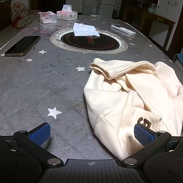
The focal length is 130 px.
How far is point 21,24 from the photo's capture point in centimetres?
258.8

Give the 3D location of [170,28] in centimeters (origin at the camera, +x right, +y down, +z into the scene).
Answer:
(149.9, -120.4, 193.6)

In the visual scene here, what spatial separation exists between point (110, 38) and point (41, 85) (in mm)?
403

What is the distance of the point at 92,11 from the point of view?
4.01 metres

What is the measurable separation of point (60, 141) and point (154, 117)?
13.6 centimetres

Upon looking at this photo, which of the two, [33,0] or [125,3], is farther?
[125,3]

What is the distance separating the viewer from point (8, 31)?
2.53m

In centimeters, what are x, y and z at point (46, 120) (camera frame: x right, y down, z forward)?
(-7.0, 4.5, 19.4)

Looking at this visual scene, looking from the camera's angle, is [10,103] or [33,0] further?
[33,0]

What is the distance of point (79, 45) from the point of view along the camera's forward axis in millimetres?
429

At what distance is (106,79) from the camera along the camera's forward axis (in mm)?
257

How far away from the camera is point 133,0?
339.4 cm

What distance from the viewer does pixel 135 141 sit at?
6.35 inches

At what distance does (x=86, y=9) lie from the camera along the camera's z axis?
155.89 inches

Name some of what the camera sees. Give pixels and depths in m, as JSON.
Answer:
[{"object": "round inset burner", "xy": [89, 40], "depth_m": 0.481}, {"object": "star-print table", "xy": [21, 88], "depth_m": 0.237}]

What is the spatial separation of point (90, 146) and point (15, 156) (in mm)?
128

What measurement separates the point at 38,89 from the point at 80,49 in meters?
0.22

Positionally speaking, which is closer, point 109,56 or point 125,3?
point 109,56
